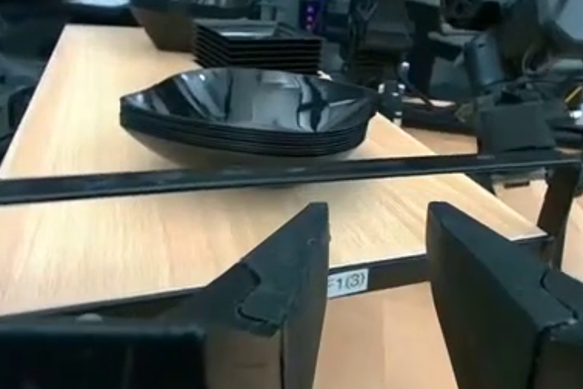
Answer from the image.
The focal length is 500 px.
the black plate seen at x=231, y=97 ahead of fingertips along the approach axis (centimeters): 12.4
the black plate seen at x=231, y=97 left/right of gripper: left
